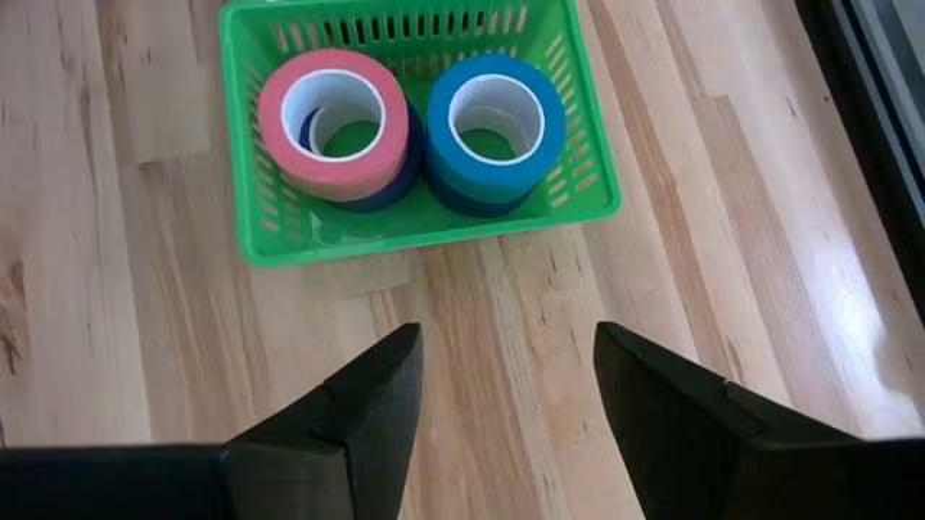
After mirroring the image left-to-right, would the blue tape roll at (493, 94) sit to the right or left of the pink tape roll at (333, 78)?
left

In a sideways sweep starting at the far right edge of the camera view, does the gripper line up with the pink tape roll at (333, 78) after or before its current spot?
after

